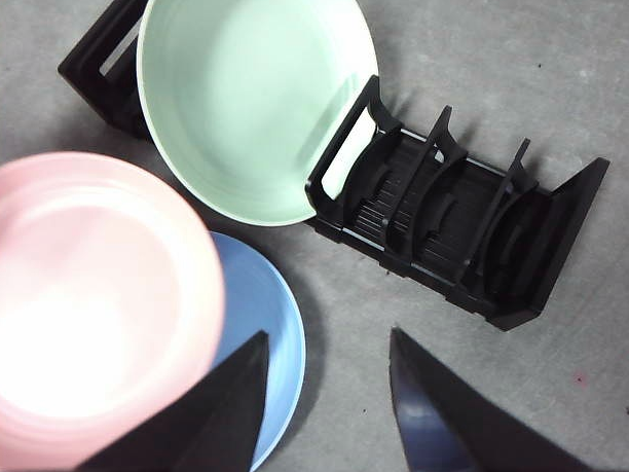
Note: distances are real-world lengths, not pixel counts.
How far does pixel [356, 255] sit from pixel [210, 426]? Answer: approx. 31 cm
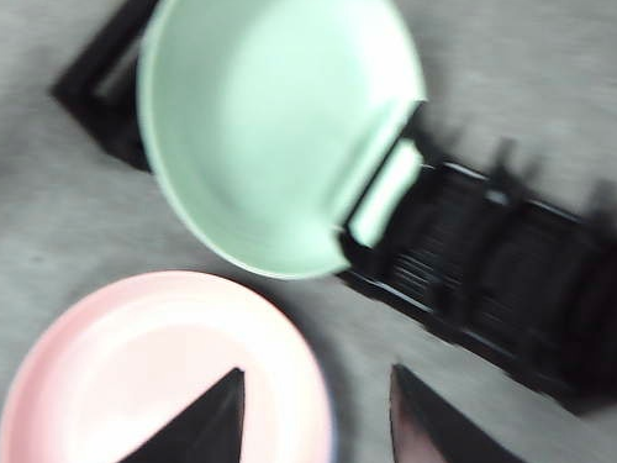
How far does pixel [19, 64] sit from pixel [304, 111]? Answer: approx. 31 cm
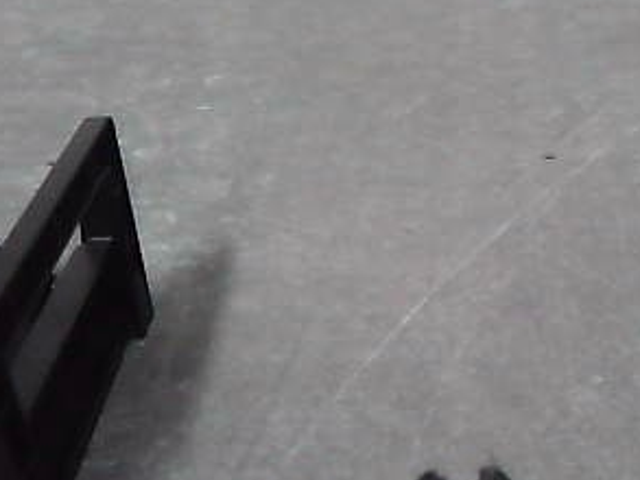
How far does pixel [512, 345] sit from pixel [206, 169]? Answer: approx. 18 cm
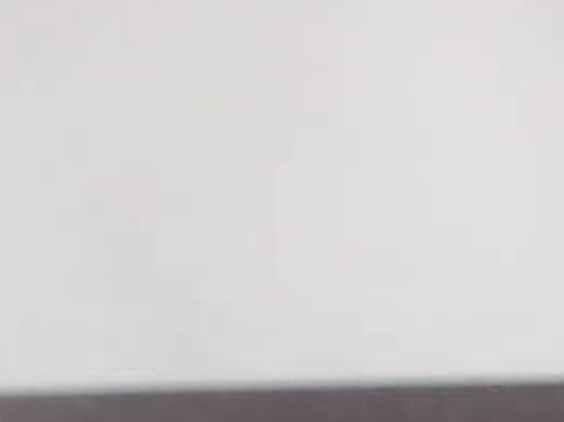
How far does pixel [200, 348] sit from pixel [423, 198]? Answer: approx. 21 cm
